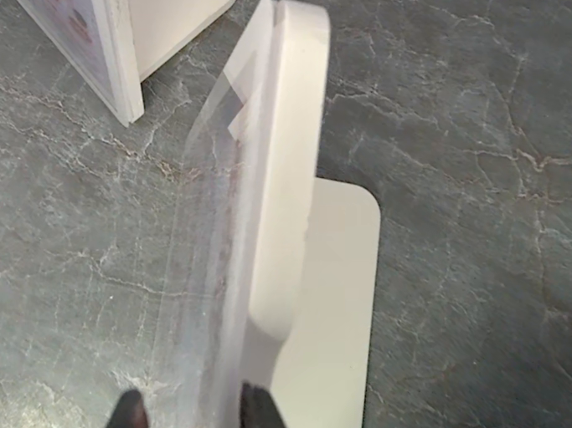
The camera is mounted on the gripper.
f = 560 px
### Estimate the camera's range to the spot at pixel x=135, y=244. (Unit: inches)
12.3

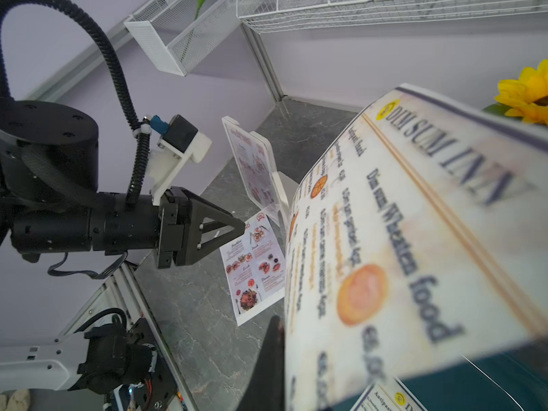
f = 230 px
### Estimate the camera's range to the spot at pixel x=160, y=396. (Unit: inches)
18.0

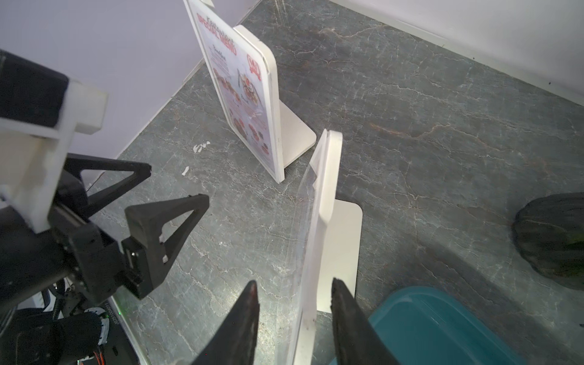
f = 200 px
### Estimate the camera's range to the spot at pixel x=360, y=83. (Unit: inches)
15.2

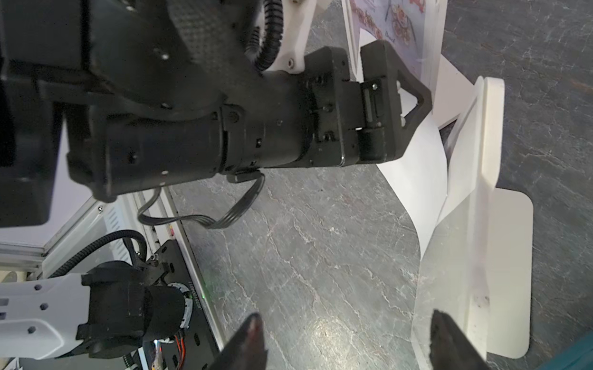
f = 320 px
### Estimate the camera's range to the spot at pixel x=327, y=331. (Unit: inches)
15.1

